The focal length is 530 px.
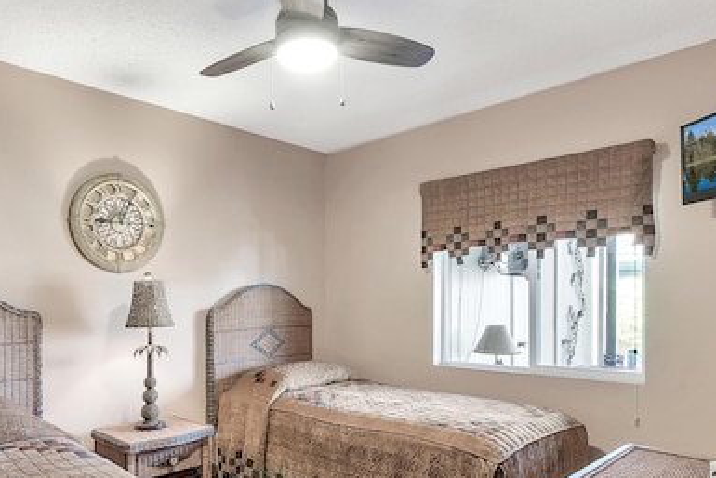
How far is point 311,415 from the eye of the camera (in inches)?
117

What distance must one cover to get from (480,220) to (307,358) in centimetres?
171

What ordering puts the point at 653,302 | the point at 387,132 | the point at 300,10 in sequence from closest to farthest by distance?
the point at 300,10, the point at 653,302, the point at 387,132

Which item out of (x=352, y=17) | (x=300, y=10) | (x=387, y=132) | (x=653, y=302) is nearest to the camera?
(x=300, y=10)

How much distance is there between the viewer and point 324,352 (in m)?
4.32

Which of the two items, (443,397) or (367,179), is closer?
(443,397)

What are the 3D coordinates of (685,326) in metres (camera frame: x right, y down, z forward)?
(1.62, 0.46, 2.86)

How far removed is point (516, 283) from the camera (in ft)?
11.9

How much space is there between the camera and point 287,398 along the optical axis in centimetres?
320

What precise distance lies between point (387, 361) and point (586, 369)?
4.49 feet

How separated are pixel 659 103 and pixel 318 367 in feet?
8.21

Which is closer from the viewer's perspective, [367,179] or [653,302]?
[653,302]

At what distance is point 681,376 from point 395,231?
1985 millimetres

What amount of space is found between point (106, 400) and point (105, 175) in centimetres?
133

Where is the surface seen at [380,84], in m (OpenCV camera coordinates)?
(0.10, -0.87, 3.23)

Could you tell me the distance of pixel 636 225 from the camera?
303 cm

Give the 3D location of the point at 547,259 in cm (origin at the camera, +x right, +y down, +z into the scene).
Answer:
(116, 15, 352)

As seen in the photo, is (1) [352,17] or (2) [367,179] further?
(2) [367,179]

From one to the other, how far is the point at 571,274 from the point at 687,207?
713 mm

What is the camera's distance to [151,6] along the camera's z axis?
2.27 metres

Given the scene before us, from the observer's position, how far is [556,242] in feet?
11.2

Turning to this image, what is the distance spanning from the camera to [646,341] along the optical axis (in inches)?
116

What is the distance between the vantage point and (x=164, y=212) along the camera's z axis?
3333 mm
